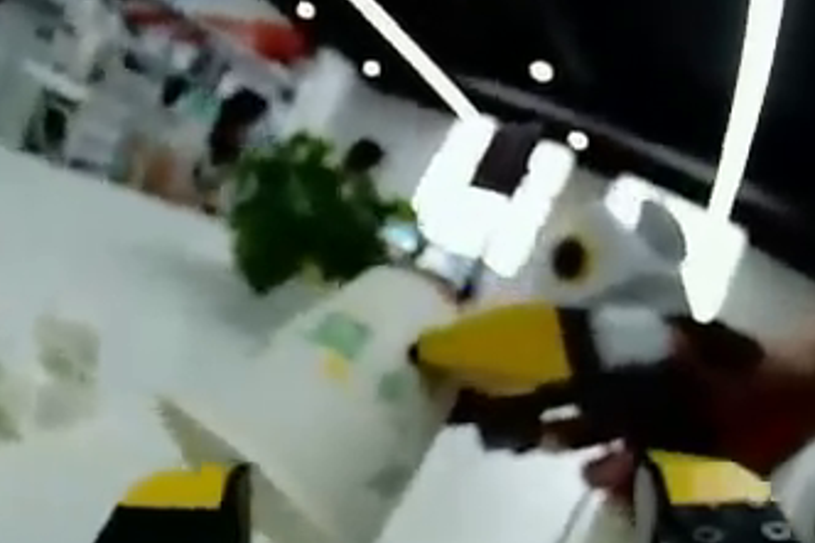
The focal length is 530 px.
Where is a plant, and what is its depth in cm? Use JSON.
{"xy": [305, 219], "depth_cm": 71.9}
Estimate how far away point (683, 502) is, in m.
0.078
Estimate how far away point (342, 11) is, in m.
5.331
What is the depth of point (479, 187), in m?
2.408
